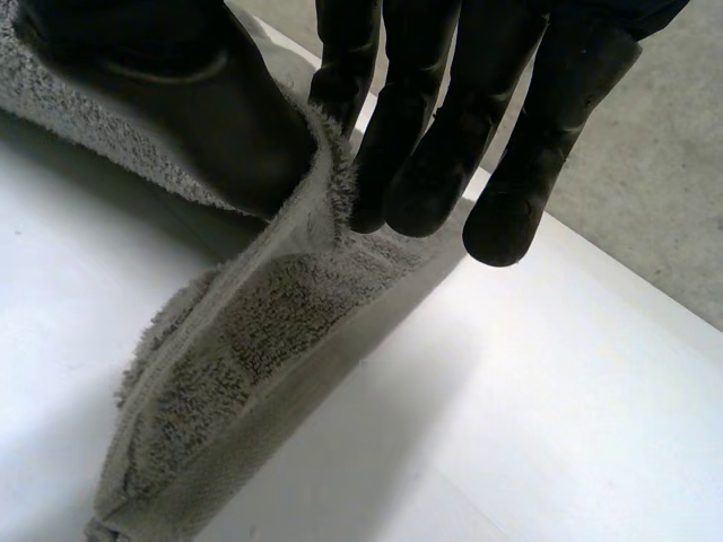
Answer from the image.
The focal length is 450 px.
Input: Compute the depth of pixel (77, 210) in camera coordinates. In centimetres, please. A rough figure will do.
Output: 18 cm
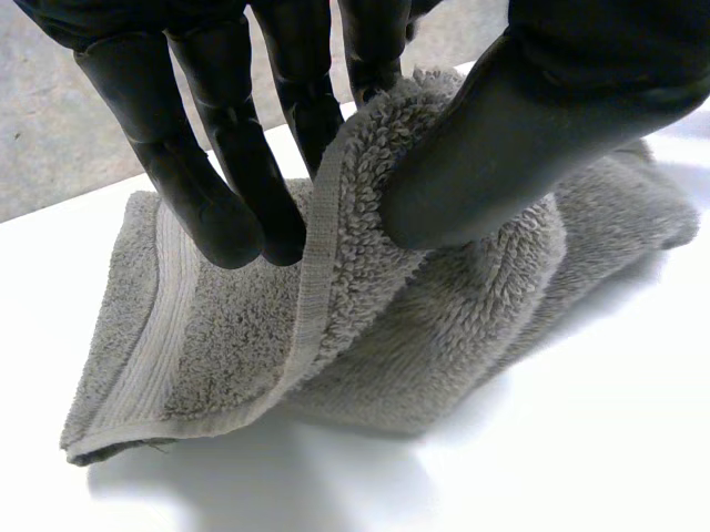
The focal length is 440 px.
Input: Compute the depth of pixel (270, 141) in camera coordinates. In centimetres, please. A rough figure will do.
Output: 70 cm
